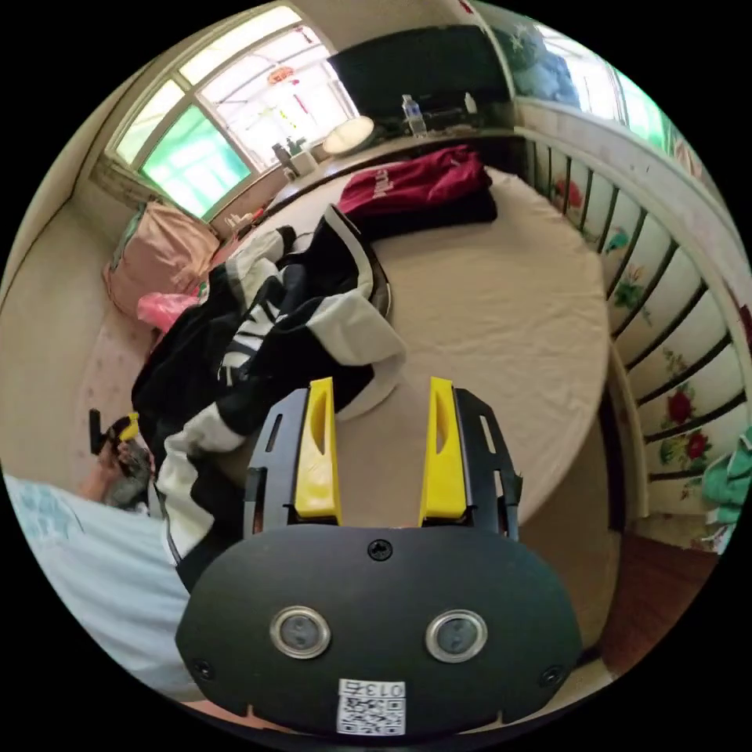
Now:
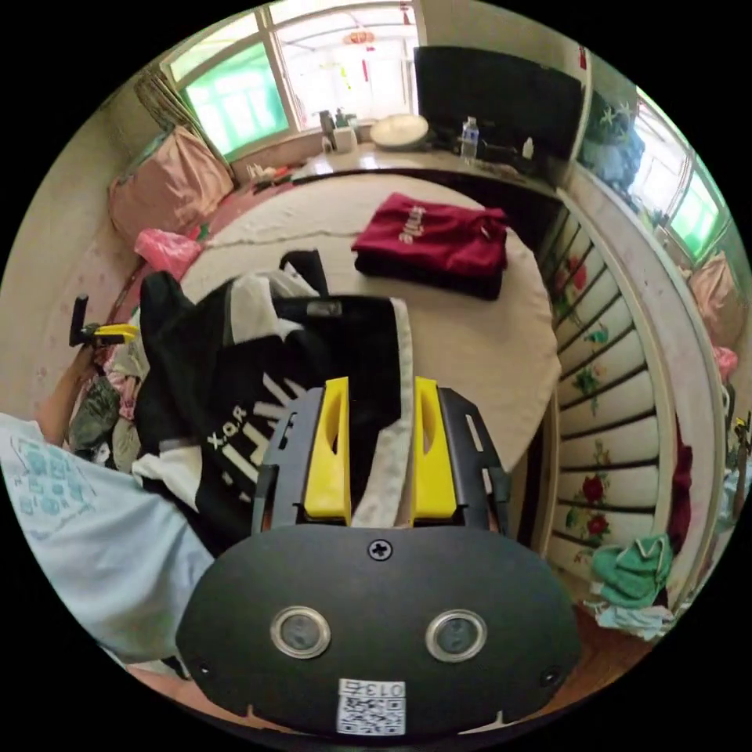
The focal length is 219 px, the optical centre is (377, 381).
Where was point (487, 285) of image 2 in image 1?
[480, 206]
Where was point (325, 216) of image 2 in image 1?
[303, 222]
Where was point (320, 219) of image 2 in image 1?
[300, 226]
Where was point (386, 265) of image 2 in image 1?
[370, 226]
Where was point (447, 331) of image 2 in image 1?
[457, 260]
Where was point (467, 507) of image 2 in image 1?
on the gripper
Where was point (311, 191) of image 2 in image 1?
[286, 212]
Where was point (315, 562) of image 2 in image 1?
on the gripper
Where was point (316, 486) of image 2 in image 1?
moved
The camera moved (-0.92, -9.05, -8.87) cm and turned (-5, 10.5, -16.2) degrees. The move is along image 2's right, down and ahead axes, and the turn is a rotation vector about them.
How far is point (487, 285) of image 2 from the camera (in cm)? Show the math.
Match in image 1: (480, 206)
Lens distortion: too large to triangulate
Depth ≈ 39.1 cm
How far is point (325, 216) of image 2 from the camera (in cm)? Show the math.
Match in image 1: (303, 222)
Lens distortion: too large to triangulate
Depth ≈ 58.5 cm
